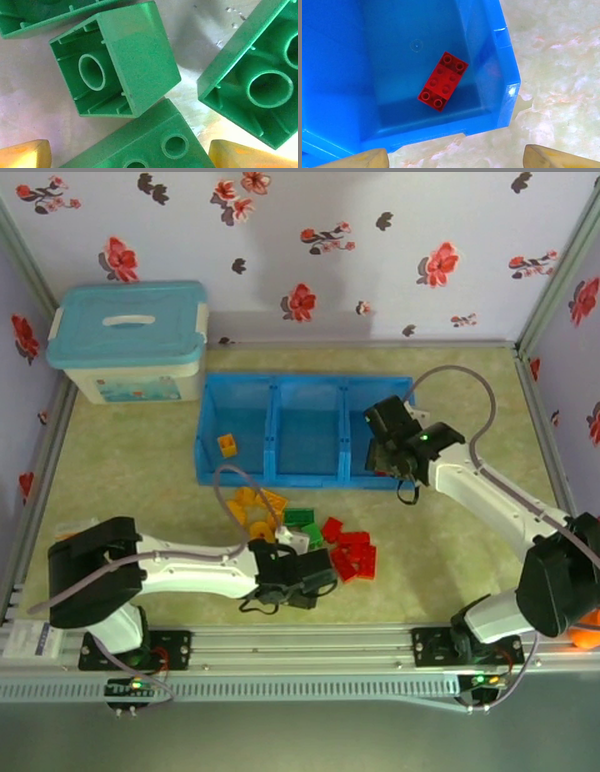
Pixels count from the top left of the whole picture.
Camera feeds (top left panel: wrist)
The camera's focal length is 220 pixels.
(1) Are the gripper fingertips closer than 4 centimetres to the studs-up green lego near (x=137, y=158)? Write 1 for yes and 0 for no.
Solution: 1
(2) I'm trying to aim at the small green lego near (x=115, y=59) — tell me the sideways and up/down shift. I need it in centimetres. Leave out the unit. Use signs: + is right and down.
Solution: (-0.4, -4.5)
